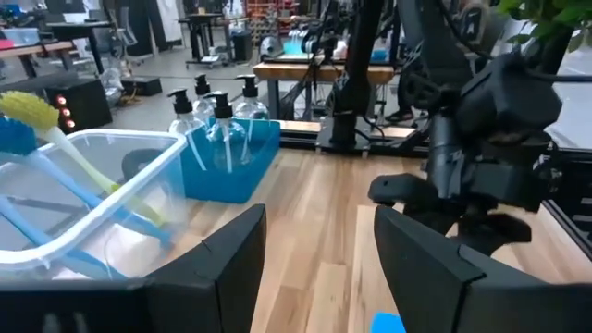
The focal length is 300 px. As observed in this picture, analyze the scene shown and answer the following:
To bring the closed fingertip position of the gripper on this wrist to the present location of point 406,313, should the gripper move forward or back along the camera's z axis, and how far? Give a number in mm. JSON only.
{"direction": "back", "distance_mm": 27}

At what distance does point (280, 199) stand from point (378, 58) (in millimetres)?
1466

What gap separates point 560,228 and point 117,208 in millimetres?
631

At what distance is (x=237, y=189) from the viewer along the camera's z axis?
20.95 inches

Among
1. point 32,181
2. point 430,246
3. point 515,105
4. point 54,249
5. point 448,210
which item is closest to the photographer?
point 430,246

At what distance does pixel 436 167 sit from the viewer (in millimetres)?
343

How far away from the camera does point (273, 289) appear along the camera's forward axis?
1.247 ft

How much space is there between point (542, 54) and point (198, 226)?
622 millimetres

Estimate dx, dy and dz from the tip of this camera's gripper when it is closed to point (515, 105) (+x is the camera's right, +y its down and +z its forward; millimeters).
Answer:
(187, -77, 160)

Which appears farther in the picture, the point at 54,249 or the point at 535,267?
the point at 535,267

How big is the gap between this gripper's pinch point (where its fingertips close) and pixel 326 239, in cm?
36.7

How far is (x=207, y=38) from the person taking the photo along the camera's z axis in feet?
17.47

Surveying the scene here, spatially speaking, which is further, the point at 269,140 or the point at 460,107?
the point at 269,140

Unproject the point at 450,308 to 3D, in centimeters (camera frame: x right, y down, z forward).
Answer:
(3.2, 2.9, 6.3)

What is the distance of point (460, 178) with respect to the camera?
31.6cm

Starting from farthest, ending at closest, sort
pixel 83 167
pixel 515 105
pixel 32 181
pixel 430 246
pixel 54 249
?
pixel 83 167 → pixel 32 181 → pixel 515 105 → pixel 54 249 → pixel 430 246

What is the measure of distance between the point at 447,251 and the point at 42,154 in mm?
476

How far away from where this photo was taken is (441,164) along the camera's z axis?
338mm

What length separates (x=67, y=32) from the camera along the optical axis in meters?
3.50

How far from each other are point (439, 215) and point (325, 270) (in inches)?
6.98

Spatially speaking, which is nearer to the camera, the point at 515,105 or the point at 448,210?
the point at 515,105

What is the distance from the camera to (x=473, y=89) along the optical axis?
31.6 cm

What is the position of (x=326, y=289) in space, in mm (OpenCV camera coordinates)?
(36, 152, 380)

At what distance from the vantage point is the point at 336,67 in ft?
5.93

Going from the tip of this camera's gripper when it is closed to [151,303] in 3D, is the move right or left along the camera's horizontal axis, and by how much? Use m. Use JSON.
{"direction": "left", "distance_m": 0.028}

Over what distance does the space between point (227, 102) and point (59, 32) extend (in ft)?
13.84

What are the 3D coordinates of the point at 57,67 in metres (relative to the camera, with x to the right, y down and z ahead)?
(-2.917, -1.241, 3.601)
